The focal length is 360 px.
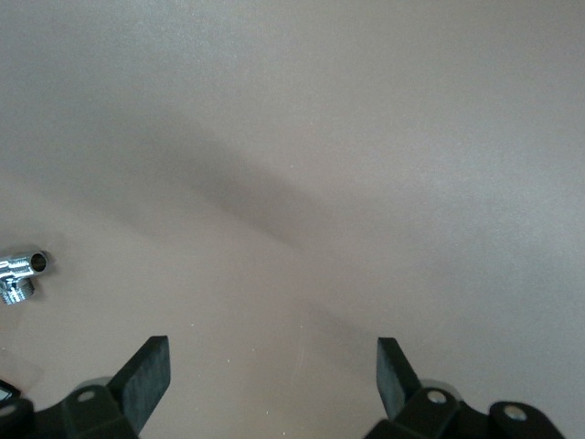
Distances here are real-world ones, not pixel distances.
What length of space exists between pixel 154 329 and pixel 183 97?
185 mm

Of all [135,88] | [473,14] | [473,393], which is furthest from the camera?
[473,393]

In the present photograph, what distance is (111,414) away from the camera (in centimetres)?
9.3

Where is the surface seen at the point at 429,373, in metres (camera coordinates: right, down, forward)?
(0.107, 0.120, 0.282)

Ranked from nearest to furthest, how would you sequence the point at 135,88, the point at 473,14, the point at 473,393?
the point at 473,14 < the point at 135,88 < the point at 473,393

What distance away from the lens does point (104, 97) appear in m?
0.24

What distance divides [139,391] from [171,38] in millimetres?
209

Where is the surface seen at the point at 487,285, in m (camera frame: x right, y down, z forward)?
(0.141, 0.046, 0.257)

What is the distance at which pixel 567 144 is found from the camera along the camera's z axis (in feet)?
0.74

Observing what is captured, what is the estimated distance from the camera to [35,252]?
272mm

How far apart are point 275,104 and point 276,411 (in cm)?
25.0

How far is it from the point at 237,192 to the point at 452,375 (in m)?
0.22

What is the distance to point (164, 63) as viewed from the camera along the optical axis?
0.762 ft

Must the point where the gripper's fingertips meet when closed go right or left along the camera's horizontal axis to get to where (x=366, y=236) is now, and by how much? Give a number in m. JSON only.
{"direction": "right", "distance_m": 0.062}

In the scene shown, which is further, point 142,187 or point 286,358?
point 286,358

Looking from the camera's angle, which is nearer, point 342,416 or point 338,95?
point 338,95

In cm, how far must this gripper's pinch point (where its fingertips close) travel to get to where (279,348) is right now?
12.8

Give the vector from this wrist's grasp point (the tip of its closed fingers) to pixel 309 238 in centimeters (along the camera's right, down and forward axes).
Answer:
(2.0, -5.1, 9.4)

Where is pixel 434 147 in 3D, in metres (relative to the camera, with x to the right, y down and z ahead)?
(0.092, -0.050, 0.234)

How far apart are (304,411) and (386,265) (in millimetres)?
148

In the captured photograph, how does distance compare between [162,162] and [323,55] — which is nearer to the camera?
[323,55]

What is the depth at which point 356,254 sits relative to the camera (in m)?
0.26

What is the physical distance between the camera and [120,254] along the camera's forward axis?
274 millimetres

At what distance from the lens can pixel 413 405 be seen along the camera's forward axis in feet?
0.34

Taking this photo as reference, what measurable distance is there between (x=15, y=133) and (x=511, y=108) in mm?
341

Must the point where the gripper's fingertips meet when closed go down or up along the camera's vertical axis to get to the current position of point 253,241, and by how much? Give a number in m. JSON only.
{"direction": "up", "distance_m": 0.049}

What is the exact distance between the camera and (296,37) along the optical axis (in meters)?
0.22
